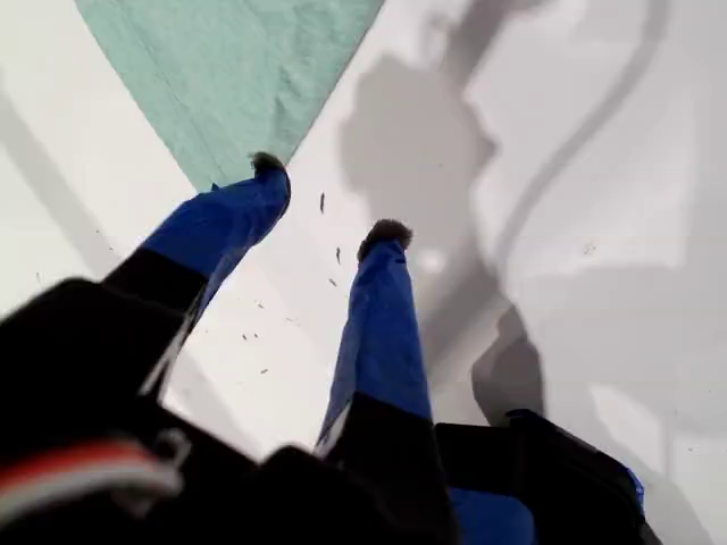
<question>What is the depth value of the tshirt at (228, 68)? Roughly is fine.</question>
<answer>27 cm</answer>
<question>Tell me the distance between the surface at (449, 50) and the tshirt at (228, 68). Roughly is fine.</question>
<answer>11 cm</answer>
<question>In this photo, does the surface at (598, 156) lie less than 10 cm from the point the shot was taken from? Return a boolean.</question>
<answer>False</answer>
